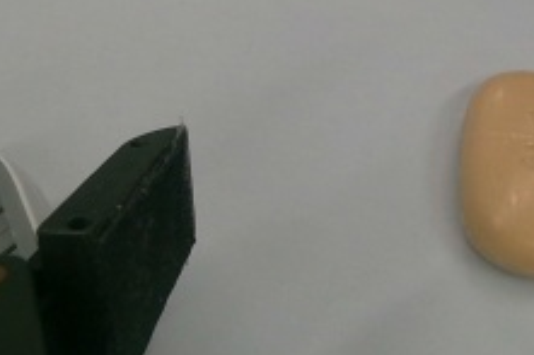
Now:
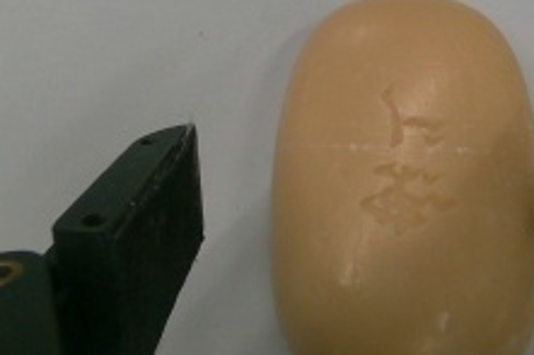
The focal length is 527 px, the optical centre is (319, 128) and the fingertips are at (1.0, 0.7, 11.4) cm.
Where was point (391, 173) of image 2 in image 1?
out of view
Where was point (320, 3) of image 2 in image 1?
[476, 73]
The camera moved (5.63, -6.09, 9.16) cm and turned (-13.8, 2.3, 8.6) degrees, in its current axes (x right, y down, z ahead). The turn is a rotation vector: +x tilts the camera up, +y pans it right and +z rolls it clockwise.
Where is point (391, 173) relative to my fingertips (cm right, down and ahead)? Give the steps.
In image 1: out of view, so can't triangulate
Depth by eye ~ 10.6 cm
Right of the camera = (x - centre x) * depth / focal length = (391 - 319) * 10.6 / 527 = 1.4 cm
Down from the camera = (y - centre y) * depth / focal length = (173 - 128) * 10.6 / 527 = 0.9 cm
From the fingertips = (right, down, depth) - fingertips = (1.4, 0.9, 10.6) - (1.0, 0.7, 11.4) = (0.4, 0.2, -0.8) cm
Is that point where the fingertips would close? yes
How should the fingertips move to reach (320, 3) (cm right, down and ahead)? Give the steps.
In image 1: (476, 73)
Lens distortion: small
With the camera's turn undone = (476, 73) rotated by (13.8, -2.3, -8.6) degrees = (442, -83)
Disparity in x = 442 - 320 = 122 px
Pixels from centre = 442 - 319 = 123 px
Depth = (focal length * move right - pixels from centre * move ahead) / disparity = (527 * 5.63 - 123 * 9.16) / 122 = (2967.01 - 1126.68) / 122 = 1840.33 / 122 = 15.1 cm
Right of the camera = (x - centre x) * depth / focal length = (320 - 319) * 15.1 / 527 = 0.0 cm
Down from the camera = (y - centre y) * depth / focal length = (3 - 128) * 15.1 / 527 = -3.6 cm
From the fingertips = (right, down, depth) - fingertips = (0.0, -3.6, 15.1) - (1.0, 0.7, 11.4) = (-1.0, -4.3, 3.7) cm
Is that point where the fingertips would close? no
